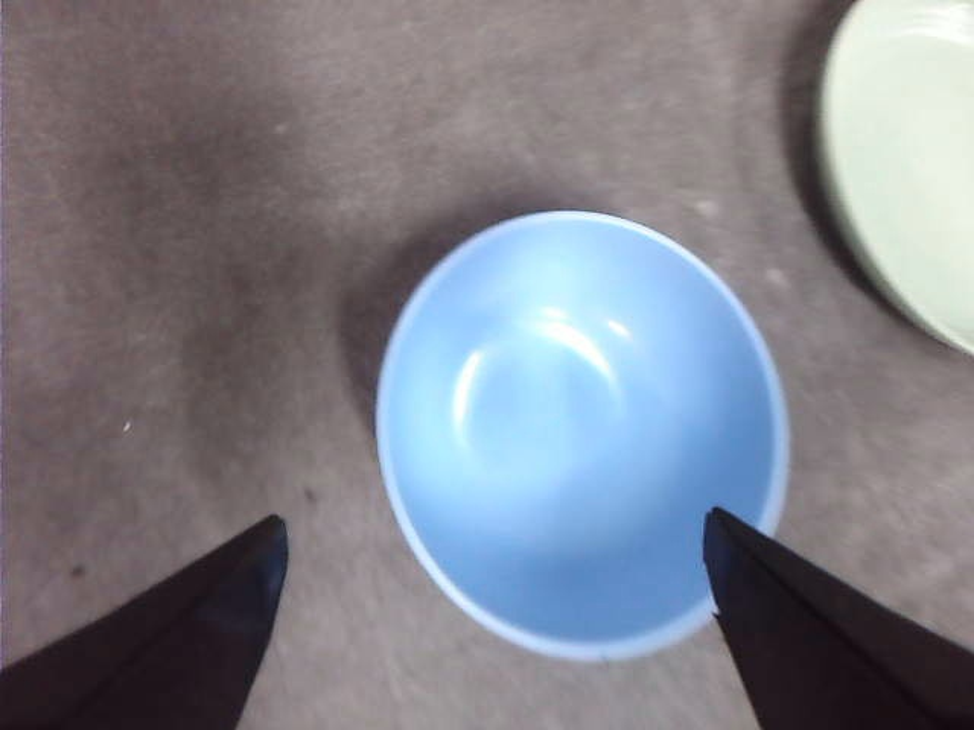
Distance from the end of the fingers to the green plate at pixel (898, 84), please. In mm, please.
341 millimeters
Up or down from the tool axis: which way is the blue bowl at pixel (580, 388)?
down
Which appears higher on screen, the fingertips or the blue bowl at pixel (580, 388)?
the blue bowl at pixel (580, 388)
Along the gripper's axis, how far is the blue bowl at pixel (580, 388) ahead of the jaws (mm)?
140 millimeters
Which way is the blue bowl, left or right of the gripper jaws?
right
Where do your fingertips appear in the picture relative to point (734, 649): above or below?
above
